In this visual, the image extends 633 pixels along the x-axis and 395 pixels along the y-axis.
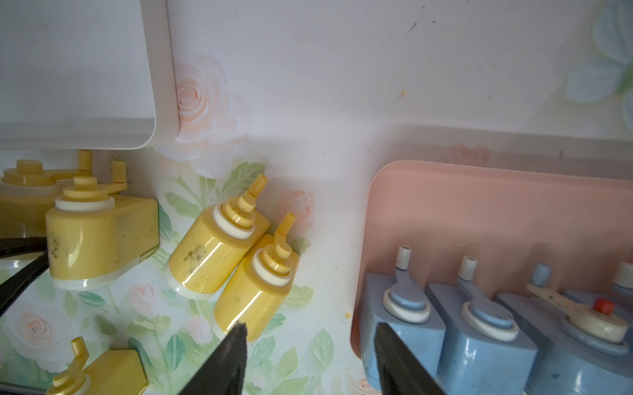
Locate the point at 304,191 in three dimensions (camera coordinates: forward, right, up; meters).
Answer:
(0.231, -0.007, 0.014)

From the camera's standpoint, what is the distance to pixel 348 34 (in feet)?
0.654

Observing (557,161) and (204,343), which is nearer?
(557,161)

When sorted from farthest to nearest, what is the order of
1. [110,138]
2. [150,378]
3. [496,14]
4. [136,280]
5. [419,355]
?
1. [150,378]
2. [136,280]
3. [110,138]
4. [496,14]
5. [419,355]

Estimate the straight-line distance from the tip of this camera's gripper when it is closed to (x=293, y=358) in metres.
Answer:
0.220

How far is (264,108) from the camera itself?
218 millimetres

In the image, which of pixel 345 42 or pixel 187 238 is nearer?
pixel 187 238

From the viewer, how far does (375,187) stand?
0.221 metres

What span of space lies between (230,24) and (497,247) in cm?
32.8

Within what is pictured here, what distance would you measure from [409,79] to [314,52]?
0.296 ft

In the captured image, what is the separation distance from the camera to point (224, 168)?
23.4 cm

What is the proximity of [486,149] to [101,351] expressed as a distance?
0.515 m

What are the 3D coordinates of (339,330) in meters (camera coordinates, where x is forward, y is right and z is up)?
(0.260, 0.033, -0.137)

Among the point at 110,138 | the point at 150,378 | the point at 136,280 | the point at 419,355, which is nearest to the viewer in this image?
the point at 419,355

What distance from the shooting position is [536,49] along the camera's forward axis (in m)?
0.189

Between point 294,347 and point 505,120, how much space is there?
0.313m

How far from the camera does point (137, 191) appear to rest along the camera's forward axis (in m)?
0.250

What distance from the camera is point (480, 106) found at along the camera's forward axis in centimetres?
20.1

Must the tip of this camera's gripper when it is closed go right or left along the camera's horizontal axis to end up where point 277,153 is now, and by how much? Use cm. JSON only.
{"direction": "left", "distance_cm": 3.5}

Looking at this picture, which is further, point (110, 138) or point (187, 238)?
point (110, 138)

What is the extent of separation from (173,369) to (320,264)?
0.804 ft

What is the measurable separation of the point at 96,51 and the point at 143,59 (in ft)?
0.165

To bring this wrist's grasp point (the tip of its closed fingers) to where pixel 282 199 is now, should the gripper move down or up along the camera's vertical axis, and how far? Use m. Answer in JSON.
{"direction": "up", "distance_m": 0.056}

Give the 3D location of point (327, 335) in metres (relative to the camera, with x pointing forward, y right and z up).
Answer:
(0.262, 0.019, -0.143)

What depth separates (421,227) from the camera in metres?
0.224

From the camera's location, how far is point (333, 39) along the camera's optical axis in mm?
201

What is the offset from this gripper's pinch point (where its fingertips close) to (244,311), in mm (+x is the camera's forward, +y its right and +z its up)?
(75, -51, -25)
